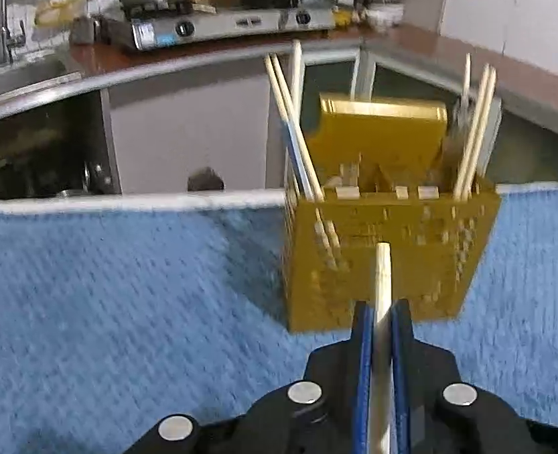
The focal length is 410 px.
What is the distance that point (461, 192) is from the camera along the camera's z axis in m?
0.313

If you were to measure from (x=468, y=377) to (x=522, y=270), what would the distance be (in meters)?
0.173

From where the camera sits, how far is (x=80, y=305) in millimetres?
340

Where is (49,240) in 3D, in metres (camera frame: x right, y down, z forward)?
(-0.255, 0.016, 0.406)

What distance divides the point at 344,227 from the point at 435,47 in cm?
133.6

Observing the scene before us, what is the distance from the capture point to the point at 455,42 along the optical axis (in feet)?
4.984

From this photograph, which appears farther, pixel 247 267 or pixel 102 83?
pixel 102 83

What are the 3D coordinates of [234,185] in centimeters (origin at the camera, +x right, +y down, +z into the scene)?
(-15.5, -13.9, 140.9)

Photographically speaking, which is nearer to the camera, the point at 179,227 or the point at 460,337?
the point at 460,337

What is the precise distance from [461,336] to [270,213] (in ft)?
0.789

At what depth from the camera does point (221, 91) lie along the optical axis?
3.861 feet

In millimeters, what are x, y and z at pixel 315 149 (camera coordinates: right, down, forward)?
(27, -60, 316)

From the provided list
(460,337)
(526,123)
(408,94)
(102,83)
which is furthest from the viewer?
(408,94)

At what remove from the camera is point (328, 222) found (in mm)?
267

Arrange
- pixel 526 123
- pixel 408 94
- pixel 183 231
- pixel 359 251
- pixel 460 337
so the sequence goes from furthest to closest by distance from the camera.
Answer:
pixel 408 94 > pixel 526 123 > pixel 183 231 > pixel 460 337 > pixel 359 251

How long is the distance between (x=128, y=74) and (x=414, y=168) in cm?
80.6

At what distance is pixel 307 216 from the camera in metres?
0.264

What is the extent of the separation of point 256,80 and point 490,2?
107.5 centimetres

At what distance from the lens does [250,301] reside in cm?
35.7

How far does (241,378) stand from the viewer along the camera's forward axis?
0.961 feet

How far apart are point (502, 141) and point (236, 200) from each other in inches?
37.82

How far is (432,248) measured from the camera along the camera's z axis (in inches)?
11.34

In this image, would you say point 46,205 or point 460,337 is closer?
point 460,337
